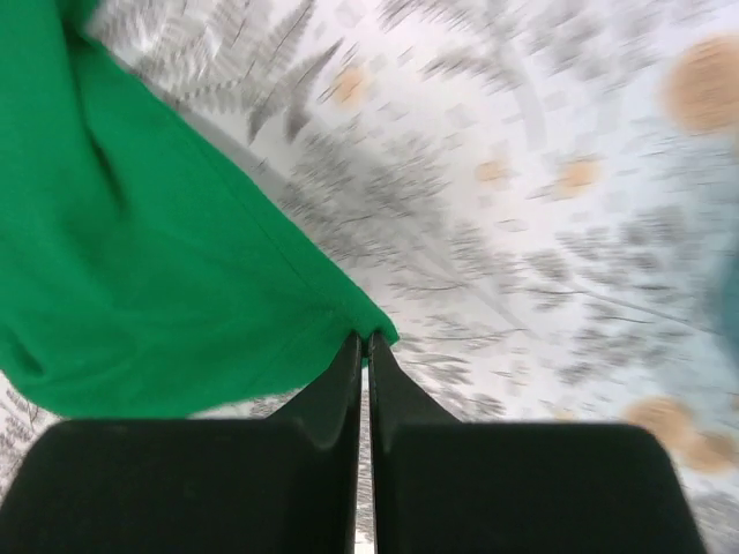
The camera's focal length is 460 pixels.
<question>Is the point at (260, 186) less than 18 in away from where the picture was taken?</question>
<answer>yes</answer>
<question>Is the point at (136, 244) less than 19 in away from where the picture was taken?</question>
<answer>yes</answer>
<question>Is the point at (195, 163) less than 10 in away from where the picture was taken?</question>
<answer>yes</answer>
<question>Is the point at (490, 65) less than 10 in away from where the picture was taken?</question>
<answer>yes</answer>
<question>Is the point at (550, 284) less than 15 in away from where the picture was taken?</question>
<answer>yes</answer>
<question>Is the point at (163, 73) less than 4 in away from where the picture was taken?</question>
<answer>no</answer>
